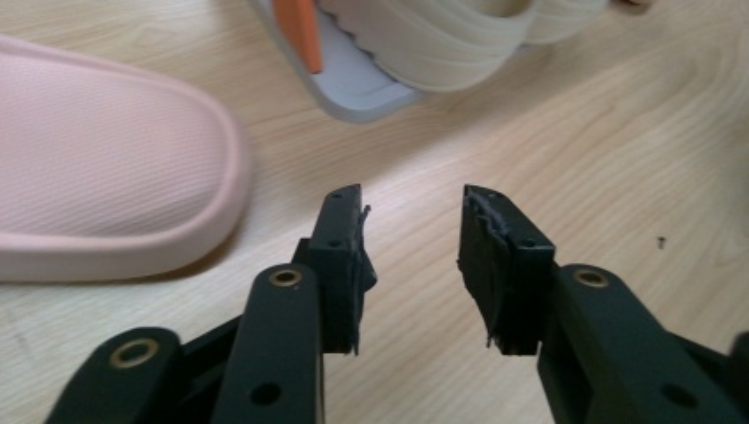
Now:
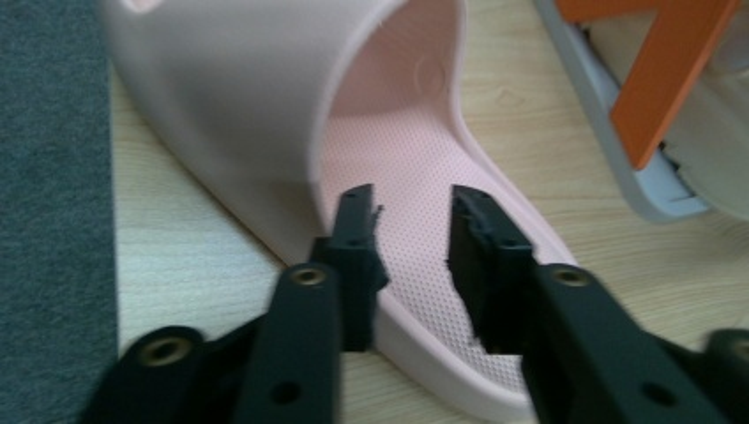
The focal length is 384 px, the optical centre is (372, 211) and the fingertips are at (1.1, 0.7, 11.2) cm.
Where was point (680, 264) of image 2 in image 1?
[394, 157]
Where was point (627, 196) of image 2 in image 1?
[321, 104]
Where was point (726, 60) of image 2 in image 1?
out of view
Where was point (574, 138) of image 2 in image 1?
[250, 59]
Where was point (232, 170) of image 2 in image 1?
out of view
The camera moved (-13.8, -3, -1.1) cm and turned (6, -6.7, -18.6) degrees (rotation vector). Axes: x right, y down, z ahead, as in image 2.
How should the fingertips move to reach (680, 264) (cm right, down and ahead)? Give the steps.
In image 1: (394, 157)
Lens distortion: small
With the camera's turn undone = (394, 157) rotated by (-6, 6.7, 18.6) degrees = (448, 214)
Parallax in x = 448 - 680 = -232 px
Pixels from centre = 448 - 372 = 76 px
Depth = (focal length · move right - pixels from centre · move ahead) / parallax = (384 · (-13.8) - 76 · (-1.1)) / (-232) = (-5299.2 - (-83.6)) / (-232) = -5215.6 / (-232) = 22.5 cm
Right of the camera ≈ 18.3 cm
Down from the camera ≈ 3.1 cm
Offset = (right, down, depth) - fingertips = (18.3, 3.1, 22.5) - (1.1, 0.7, 11.2) = (17.2, 2.4, 11.3) cm
Would the fingertips close on that exact spot? no
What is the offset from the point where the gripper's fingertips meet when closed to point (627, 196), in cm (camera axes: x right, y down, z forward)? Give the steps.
In image 1: (321, 104)
Lens distortion: small
With the camera's turn undone = (321, 104) rotated by (-6, 6.7, 18.6) degrees = (395, 143)
Parallax in x = 395 - 627 = -232 px
Pixels from centre = 395 - 372 = 23 px
Depth = (focal length · move right - pixels from centre · move ahead) / parallax = (384 · (-13.8) - 23 · (-1.1)) / (-232) = (-5299.2 - (-25.3)) / (-232) = -5273.9 / (-232) = 22.7 cm
Right of the camera ≈ 15.3 cm
Down from the camera ≈ -0.8 cm
Offset = (right, down, depth) - fingertips = (15.3, -0.8, 22.7) - (1.1, 0.7, 11.2) = (14.2, -1.5, 11.5) cm
Would the fingertips close on that exact spot? no
